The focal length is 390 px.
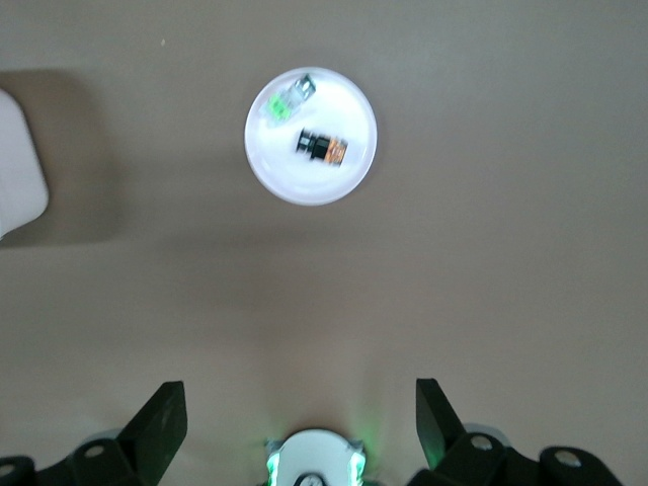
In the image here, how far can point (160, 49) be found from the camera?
1.738 ft

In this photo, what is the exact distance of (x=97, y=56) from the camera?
53.5cm

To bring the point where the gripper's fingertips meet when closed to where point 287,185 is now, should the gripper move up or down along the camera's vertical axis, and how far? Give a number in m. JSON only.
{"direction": "up", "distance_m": 0.147}

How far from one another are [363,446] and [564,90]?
68.8 centimetres

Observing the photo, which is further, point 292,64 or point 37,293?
point 37,293

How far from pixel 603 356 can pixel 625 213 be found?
257 mm

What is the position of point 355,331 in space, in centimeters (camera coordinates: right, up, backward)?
(5.0, -14.8, -66.7)

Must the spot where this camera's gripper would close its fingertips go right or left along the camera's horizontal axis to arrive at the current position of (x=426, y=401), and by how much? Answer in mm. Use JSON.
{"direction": "right", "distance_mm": 45}

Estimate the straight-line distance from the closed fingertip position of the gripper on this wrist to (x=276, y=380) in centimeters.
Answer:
57.9

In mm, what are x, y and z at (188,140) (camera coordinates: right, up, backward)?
(-201, 152, -569)

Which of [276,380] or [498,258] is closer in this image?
[498,258]

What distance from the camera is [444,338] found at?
2.188 feet

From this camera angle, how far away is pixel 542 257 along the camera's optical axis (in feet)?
2.010

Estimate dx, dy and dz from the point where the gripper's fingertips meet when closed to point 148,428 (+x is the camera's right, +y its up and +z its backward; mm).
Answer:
(-43, 4, 46)

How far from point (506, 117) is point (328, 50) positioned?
26.4cm

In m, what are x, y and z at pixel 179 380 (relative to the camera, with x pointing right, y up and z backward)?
(-0.268, -0.248, -0.713)

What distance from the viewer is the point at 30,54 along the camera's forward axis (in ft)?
1.760

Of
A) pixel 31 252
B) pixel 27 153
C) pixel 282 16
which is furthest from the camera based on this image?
pixel 31 252

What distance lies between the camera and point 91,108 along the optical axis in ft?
1.832

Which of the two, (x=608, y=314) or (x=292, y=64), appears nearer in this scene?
(x=292, y=64)

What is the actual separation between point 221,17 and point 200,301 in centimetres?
42.7

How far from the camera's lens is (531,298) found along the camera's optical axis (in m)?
0.636

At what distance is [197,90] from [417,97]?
307 mm

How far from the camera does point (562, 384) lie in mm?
690

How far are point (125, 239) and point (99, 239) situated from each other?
0.042 m

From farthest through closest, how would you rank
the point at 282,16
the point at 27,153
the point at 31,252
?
the point at 31,252 > the point at 27,153 > the point at 282,16

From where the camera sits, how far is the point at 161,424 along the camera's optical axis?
0.128 m
